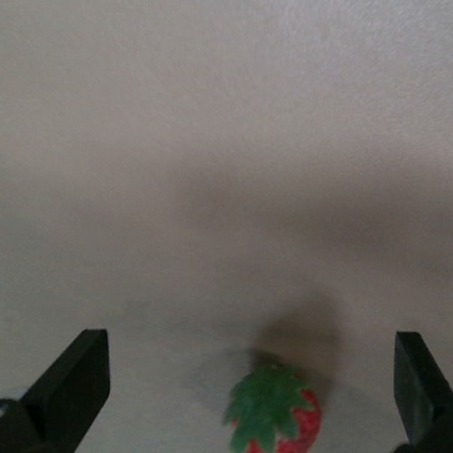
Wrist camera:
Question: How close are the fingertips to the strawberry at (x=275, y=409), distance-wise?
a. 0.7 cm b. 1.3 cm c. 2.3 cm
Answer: c

